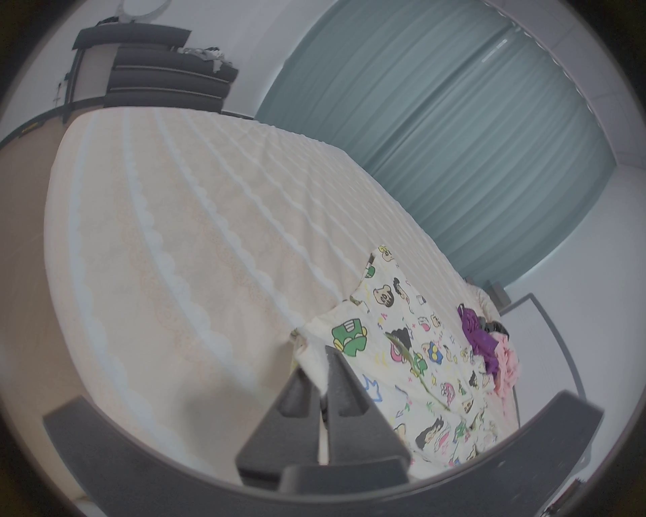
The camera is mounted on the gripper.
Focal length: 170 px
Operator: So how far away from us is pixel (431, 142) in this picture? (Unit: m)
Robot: 1.104
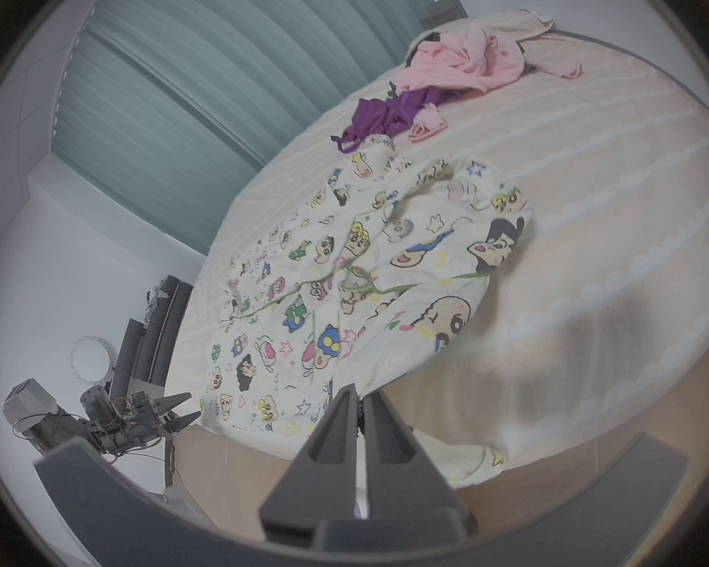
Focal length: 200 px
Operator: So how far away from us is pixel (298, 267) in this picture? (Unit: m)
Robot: 0.326
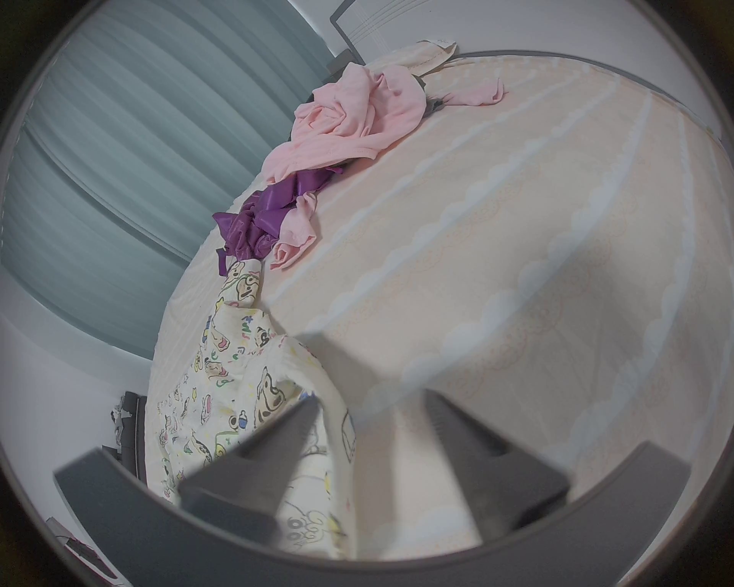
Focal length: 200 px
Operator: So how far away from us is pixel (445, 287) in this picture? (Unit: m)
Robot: 0.119
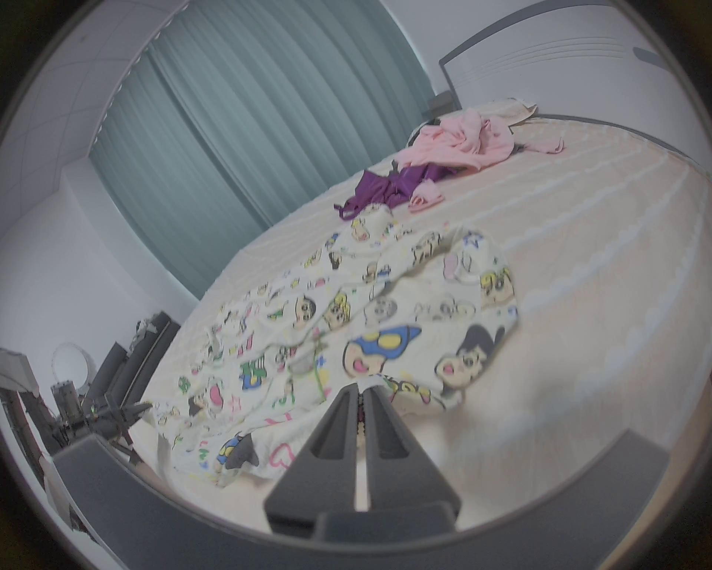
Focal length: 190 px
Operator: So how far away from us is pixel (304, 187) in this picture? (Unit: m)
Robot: 1.425
